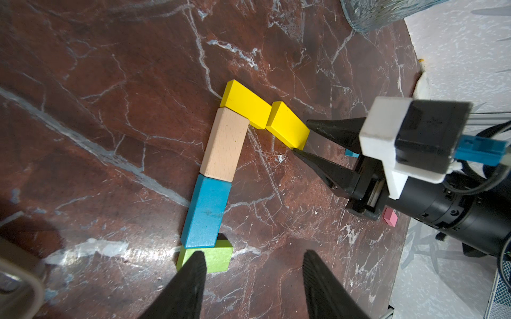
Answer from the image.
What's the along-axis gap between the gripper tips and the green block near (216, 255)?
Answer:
Approx. 53 millimetres.
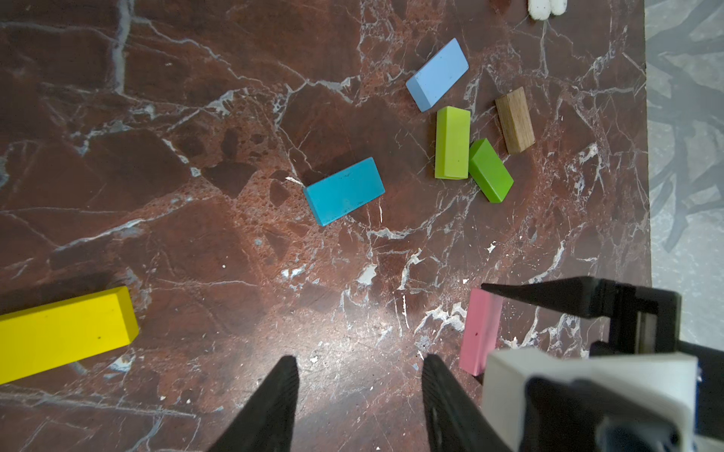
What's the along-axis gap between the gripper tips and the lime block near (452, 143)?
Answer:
Approx. 183 millimetres.
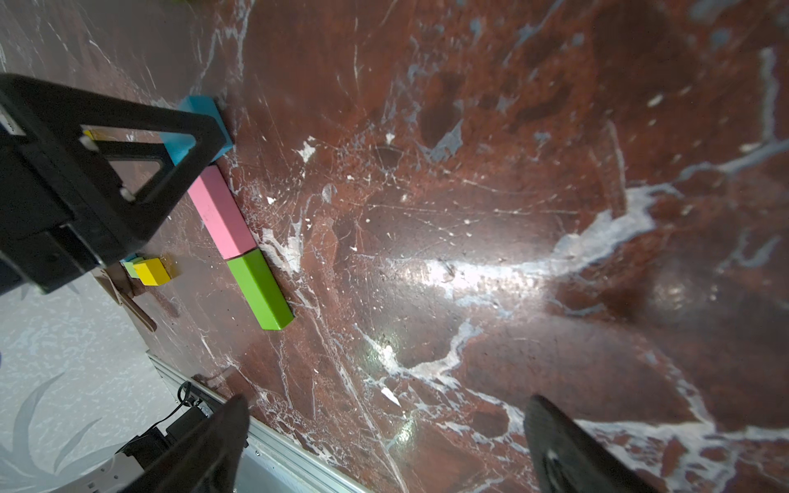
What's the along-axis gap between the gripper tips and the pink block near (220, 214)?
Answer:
Approx. 120 millimetres.
